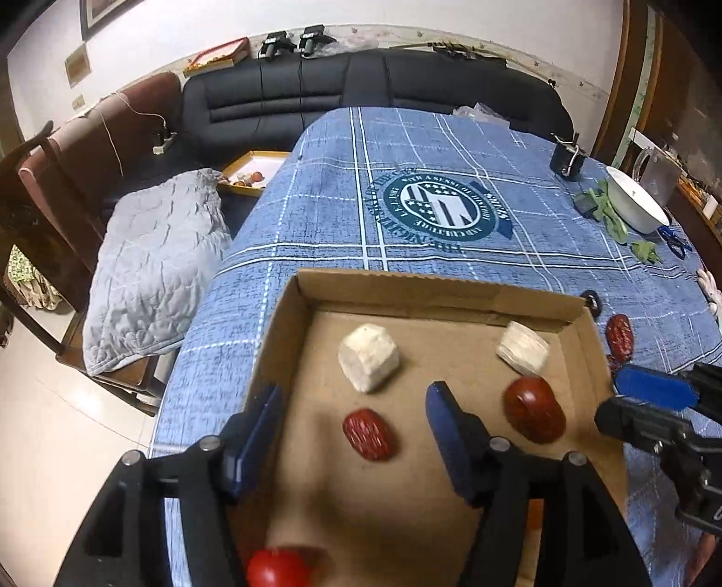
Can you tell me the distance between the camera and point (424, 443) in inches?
5.33

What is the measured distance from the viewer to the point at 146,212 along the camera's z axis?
0.579 metres

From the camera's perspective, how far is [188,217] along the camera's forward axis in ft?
1.801

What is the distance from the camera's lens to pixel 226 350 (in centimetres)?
16.2

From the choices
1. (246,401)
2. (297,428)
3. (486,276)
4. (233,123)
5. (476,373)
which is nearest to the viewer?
(246,401)

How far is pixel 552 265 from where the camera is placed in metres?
0.230

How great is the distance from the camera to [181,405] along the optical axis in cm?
13.8

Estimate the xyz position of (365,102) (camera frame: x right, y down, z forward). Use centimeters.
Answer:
(2.2, -77.0, 96.7)

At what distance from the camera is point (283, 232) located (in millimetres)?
229

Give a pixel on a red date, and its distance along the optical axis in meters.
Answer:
(370, 434), 0.123 meters

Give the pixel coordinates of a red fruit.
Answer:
(278, 571)

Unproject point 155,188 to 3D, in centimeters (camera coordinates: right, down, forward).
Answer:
(-62.3, -33.7, 67.2)

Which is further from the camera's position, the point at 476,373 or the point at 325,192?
the point at 325,192

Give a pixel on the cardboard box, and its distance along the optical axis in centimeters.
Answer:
[451,289], 16.4 centimeters

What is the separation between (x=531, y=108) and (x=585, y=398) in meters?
1.301

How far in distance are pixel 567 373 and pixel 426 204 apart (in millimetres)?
200

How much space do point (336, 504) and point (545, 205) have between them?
376 mm

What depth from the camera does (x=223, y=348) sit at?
0.162 metres

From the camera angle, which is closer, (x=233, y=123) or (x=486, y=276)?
(x=486, y=276)

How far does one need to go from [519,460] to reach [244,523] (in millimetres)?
116
